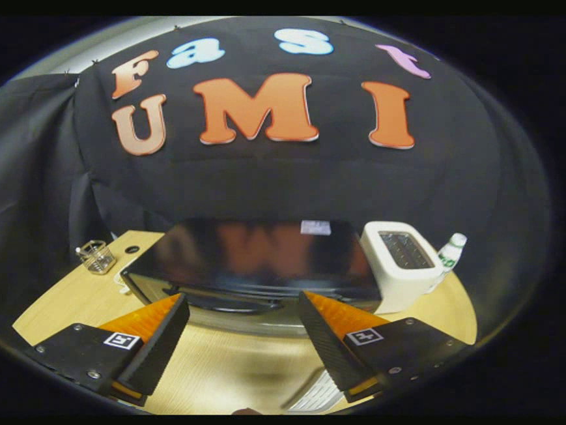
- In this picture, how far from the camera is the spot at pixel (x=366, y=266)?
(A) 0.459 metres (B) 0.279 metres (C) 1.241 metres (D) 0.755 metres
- B
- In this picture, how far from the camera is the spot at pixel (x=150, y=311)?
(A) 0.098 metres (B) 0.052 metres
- A
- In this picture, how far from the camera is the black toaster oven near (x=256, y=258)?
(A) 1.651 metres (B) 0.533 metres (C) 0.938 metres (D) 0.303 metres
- D
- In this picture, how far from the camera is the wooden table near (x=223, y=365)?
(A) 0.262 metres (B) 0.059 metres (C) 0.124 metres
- A
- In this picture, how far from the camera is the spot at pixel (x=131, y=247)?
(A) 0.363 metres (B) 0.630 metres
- B
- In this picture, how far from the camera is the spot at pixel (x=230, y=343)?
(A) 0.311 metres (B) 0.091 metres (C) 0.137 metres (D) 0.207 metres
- A
